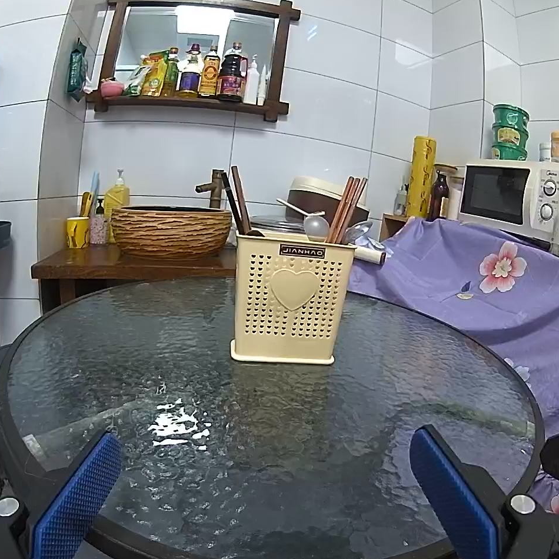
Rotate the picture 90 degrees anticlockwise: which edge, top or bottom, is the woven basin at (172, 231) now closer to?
bottom

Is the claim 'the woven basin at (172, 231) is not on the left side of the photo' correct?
no

